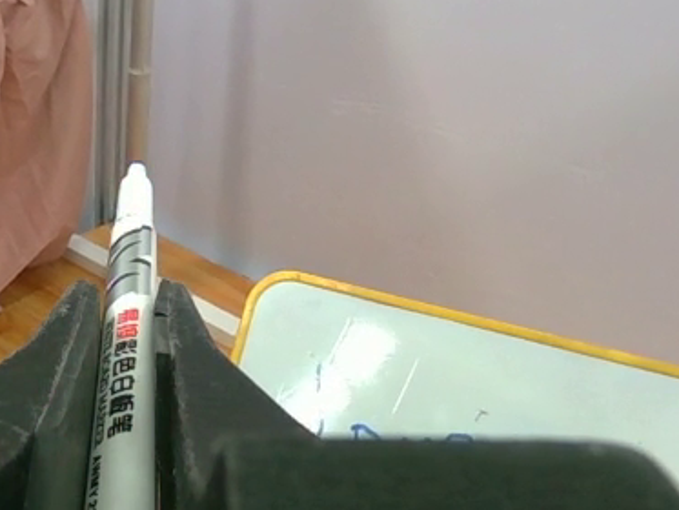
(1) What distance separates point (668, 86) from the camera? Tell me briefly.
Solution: Roughly 671 mm.
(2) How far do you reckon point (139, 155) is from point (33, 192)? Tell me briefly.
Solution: Roughly 117 mm in a straight line.
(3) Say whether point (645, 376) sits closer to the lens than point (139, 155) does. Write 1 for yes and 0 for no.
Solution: 1
